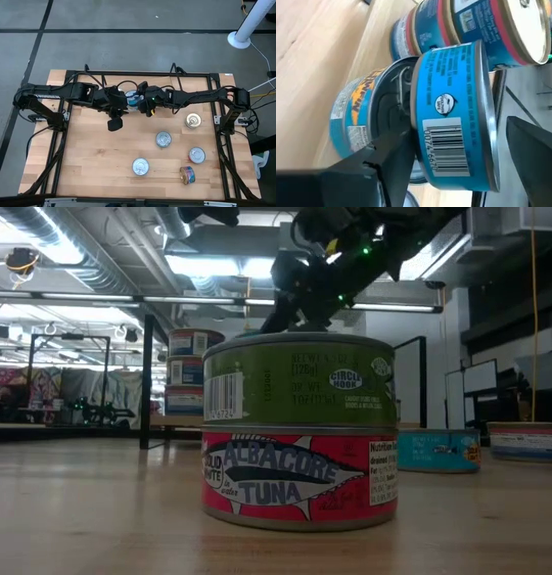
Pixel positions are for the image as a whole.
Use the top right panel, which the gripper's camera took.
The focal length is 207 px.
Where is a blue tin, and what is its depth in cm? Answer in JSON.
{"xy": [453, 116], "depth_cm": 8.8}
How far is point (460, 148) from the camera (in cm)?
8.9
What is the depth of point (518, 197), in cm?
215.5
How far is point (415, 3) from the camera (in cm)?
24.0
